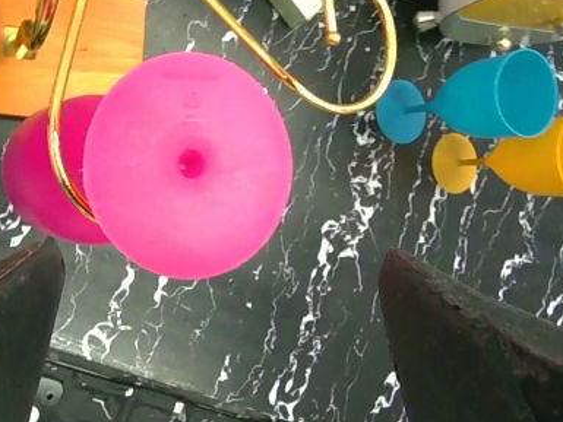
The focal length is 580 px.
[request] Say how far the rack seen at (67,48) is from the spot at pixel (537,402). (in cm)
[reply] around 16.4 cm
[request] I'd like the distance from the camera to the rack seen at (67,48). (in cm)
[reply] around 18.0 cm
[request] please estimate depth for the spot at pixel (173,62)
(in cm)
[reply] around 18.0 cm
